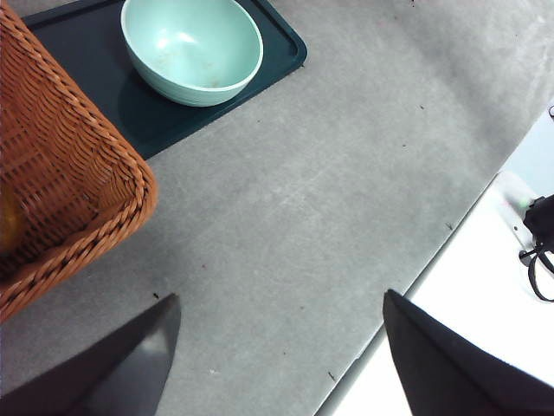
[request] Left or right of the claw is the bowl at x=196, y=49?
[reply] Left
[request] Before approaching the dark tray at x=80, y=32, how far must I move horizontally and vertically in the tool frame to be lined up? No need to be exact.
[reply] Left 19 centimeters, up 10 centimeters
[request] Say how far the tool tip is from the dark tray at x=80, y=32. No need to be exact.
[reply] Approx. 36 centimeters
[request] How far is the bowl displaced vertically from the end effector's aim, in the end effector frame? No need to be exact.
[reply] Up 8 centimeters
